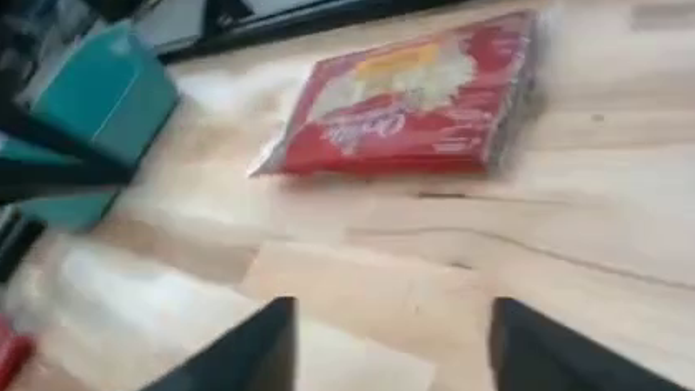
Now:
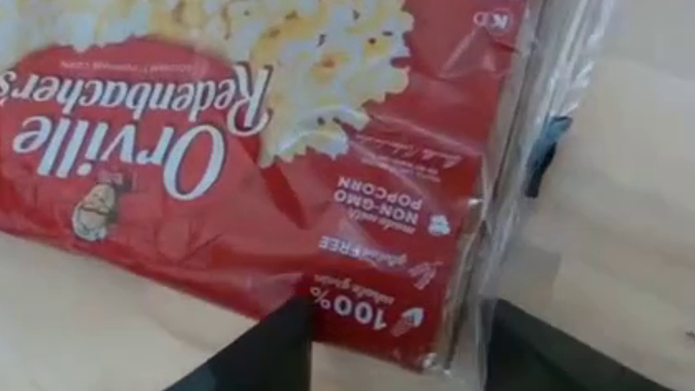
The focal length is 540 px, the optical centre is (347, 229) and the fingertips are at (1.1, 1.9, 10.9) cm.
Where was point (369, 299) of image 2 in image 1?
[457, 141]
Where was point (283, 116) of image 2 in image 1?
[426, 101]
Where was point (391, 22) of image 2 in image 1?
[467, 63]
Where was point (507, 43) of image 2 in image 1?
[507, 52]
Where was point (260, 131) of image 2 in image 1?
[417, 108]
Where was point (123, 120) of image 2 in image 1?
[364, 121]
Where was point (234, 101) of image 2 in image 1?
[407, 104]
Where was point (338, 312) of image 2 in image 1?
[446, 149]
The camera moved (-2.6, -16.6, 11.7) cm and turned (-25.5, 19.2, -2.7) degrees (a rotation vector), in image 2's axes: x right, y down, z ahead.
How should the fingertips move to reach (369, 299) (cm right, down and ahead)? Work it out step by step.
In image 1: (457, 141)
Lens distortion: small
Without the rotation = (457, 141) rotated by (25.5, -19.2, 2.7) degrees = (286, -142)
Shift in y = -142 - 299 = -441 px
Pixels from centre = -142 - 229 = -371 px
Depth = (focal length * move down - pixels from centre * move ahead) / shift = (540 * (-16.6) - (-371) * 11.7) / (-441) = (-8964 - (-4340.7)) / (-441) = -4623.3 / (-441) = 10.5 cm
Right of the camera = (x - centre x) * depth / focal length = (369 - 347) * 10.5 / 540 = 0.4 cm
Down from the camera = (y - centre y) * depth / focal length = (299 - 229) * 10.5 / 540 = 1.4 cm
From the fingertips = (right, down, depth) - fingertips = (0.4, 1.4, 10.5) - (1.1, 1.9, 10.9) = (-0.7, -0.5, -0.4) cm
Would closing now pinch that exact spot? yes
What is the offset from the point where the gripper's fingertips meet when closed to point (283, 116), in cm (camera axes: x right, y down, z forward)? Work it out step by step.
In image 1: (426, 101)
Lens distortion: small
Without the rotation = (426, 101) rotated by (25.5, -19.2, 2.7) degrees = (251, -209)
Shift in y = -209 - 116 = -325 px
Pixels from centre = -209 - 229 = -438 px
Depth = (focal length * move down - pixels from centre * move ahead) / shift = (540 * (-16.6) - (-438) * 11.7) / (-325) = (-8964 - (-5124.6)) / (-325) = -3839.4 / (-325) = 11.8 cm
Right of the camera = (x - centre x) * depth / focal length = (283 - 347) * 11.8 / 540 = -1.4 cm
Down from the camera = (y - centre y) * depth / focal length = (116 - 229) * 11.8 / 540 = -2.5 cm
From the fingertips = (right, down, depth) - fingertips = (-1.4, -2.5, 11.8) - (1.1, 1.9, 10.9) = (-2.5, -4.4, 0.9) cm
Would closing now pinch that exact spot? no
